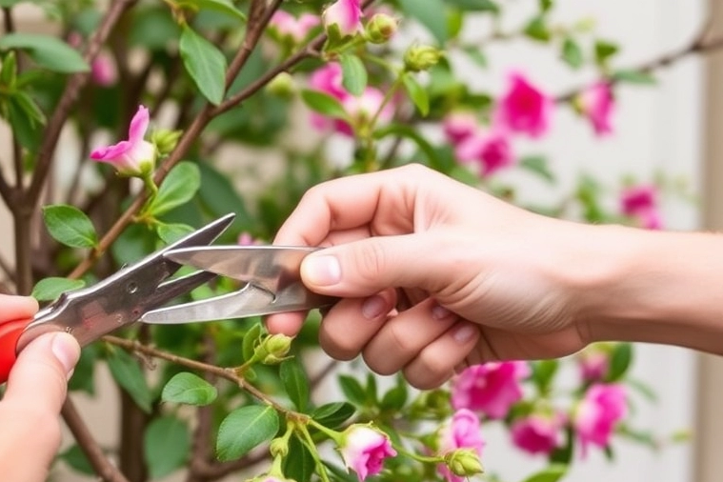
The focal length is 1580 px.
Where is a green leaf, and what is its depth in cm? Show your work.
Location: (45, 51)
Edge pixels: (1, 37), (89, 67)
Apparent span = sqrt((89 - 1)**2 + (67 - 37)**2) = 93 px
True span ~ 4.8 cm
Distance from the camera = focal length * true span / apparent span = 1580 * 4.8 / 93 = 81.5 cm
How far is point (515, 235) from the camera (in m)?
0.783
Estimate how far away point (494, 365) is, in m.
0.898
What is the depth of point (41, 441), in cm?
65.6
